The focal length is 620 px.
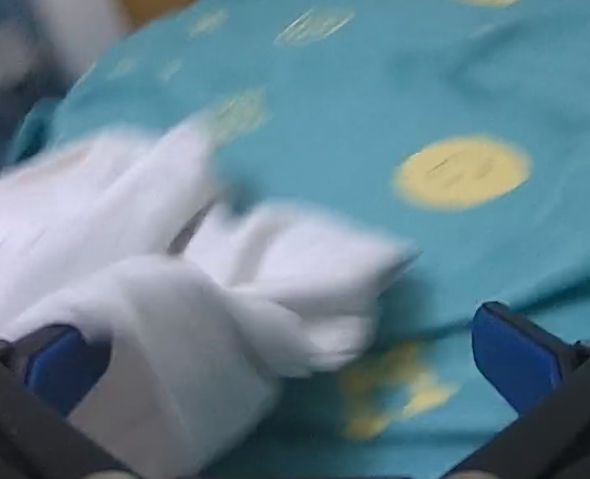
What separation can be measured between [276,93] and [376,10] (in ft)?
0.700

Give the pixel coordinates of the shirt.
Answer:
(134,247)

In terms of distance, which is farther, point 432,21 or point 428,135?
point 432,21

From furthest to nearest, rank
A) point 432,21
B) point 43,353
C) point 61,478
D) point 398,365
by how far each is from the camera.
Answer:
1. point 432,21
2. point 398,365
3. point 43,353
4. point 61,478

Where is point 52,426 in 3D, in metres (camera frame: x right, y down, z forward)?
(-0.030, 0.024, 0.071)

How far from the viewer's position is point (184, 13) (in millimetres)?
903

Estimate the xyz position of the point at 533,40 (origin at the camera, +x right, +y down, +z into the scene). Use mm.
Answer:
(210, -170, 492)

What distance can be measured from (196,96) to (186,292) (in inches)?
16.73

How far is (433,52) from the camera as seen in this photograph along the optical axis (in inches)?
18.79

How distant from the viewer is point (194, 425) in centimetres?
16.8

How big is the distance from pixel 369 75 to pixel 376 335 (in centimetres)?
29.4

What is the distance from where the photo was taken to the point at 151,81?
62.3 cm

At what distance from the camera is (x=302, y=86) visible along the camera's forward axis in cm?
51.8

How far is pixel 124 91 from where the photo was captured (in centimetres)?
61.7

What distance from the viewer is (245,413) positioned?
184 mm

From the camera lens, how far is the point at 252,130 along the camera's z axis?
47.2 cm

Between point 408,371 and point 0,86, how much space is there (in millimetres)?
890

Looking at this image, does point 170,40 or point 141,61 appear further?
point 170,40
